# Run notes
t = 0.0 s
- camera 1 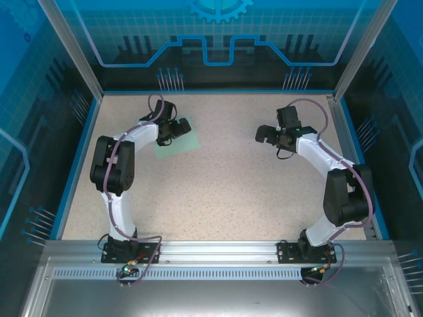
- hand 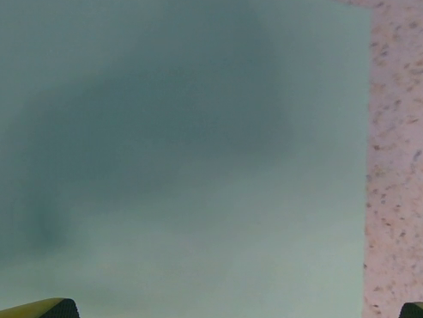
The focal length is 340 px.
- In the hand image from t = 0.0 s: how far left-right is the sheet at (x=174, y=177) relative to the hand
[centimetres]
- 2.4 centimetres left
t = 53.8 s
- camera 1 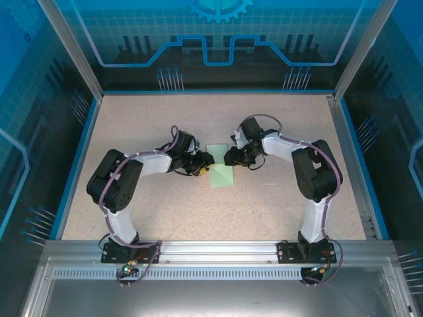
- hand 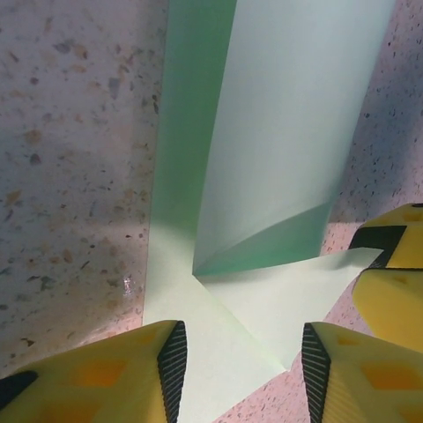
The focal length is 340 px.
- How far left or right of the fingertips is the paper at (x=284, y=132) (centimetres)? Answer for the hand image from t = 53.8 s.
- 1.4 centimetres right
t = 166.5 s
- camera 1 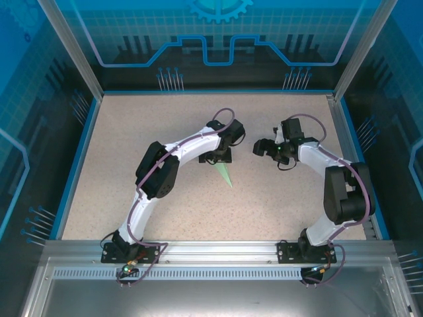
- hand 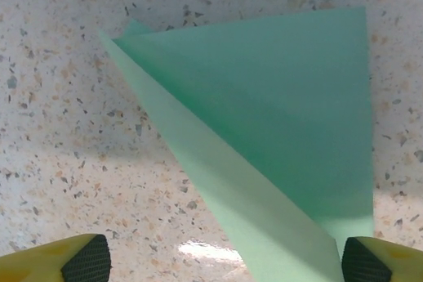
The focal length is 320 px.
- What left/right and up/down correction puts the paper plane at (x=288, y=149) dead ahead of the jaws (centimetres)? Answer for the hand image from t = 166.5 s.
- 2.2 centimetres right, 1.7 centimetres up
